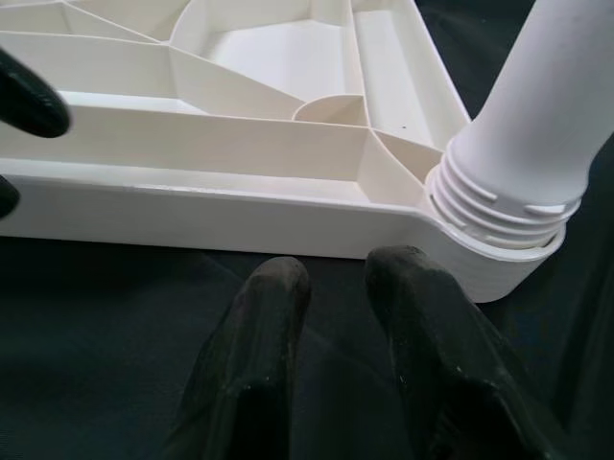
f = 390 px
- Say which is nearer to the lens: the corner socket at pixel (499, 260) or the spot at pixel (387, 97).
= corner socket at pixel (499, 260)
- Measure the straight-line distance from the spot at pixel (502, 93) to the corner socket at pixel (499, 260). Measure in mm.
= 54
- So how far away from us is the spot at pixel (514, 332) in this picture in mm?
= 150
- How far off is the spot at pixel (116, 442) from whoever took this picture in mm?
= 114
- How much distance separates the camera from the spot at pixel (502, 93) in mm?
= 112
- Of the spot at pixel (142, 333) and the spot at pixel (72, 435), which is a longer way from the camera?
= spot at pixel (142, 333)
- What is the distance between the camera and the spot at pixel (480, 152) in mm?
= 121
